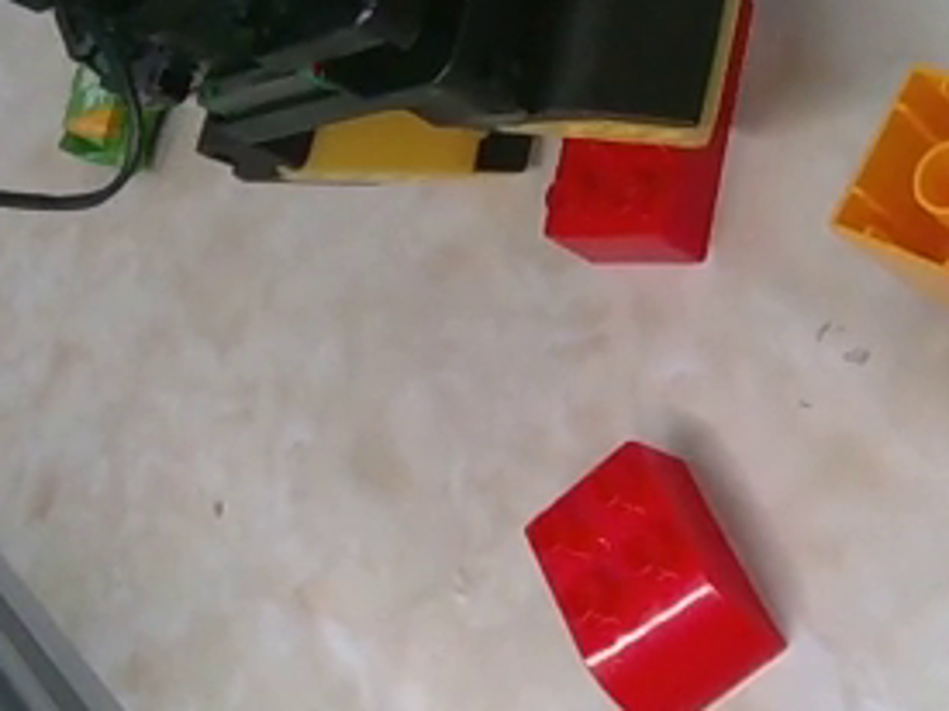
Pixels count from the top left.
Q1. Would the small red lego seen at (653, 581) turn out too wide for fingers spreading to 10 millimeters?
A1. yes

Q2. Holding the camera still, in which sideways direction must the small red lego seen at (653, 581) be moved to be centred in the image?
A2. left

